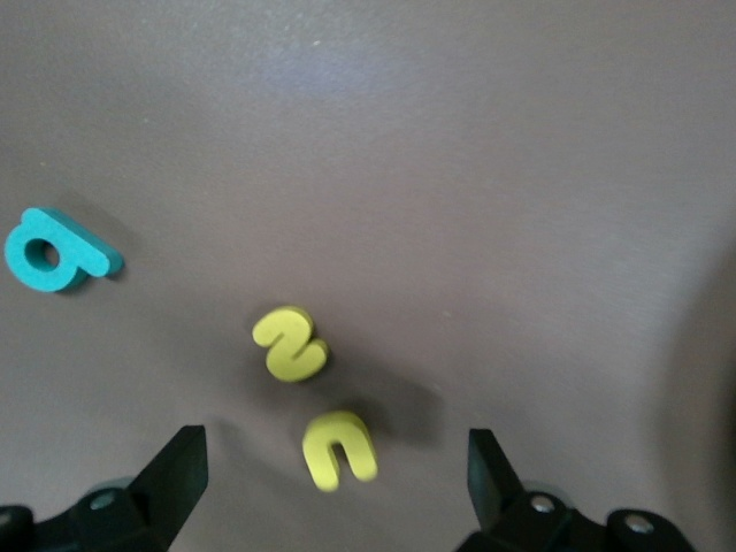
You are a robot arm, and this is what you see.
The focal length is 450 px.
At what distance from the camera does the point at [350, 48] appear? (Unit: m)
0.143 meters

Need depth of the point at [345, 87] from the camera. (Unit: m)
0.145 meters

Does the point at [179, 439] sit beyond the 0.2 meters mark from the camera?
no

